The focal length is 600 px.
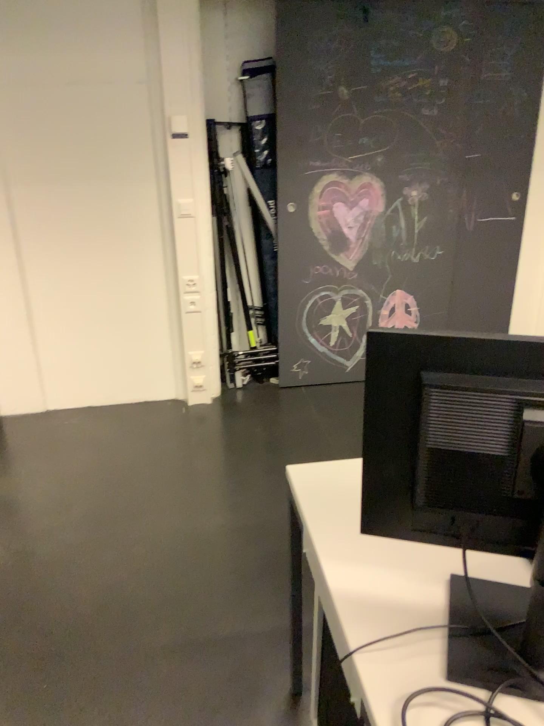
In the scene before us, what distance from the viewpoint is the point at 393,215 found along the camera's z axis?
3322 millimetres

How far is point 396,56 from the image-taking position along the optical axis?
303 cm

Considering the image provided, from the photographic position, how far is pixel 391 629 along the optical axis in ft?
3.19

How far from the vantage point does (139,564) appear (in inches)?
86.1

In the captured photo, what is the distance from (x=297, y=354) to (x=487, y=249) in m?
1.26

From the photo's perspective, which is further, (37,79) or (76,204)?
(76,204)

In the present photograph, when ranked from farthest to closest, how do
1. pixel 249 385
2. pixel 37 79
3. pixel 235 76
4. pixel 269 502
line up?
pixel 249 385
pixel 235 76
pixel 37 79
pixel 269 502

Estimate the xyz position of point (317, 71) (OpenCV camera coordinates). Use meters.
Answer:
(0.23, -1.41, 3.00)

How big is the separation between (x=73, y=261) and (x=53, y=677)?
6.59 ft

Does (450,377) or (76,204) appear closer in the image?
(450,377)

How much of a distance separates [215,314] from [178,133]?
3.40 feet

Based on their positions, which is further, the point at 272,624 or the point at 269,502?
the point at 269,502

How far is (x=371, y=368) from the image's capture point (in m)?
0.89

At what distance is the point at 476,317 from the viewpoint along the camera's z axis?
3662 millimetres

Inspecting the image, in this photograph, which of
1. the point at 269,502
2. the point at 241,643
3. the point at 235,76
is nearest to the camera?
the point at 241,643

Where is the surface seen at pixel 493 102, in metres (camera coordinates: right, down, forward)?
(1.18, -1.35, 3.21)

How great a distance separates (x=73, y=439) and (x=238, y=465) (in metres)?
0.89

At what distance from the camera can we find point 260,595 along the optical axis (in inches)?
79.9

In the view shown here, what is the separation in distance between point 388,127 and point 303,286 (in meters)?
0.94

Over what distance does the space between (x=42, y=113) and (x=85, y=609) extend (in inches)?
86.7

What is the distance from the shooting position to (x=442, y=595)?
1045 mm

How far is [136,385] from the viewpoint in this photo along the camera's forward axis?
343cm

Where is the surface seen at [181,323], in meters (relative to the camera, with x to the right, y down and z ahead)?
(-0.48, -0.17, 3.25)
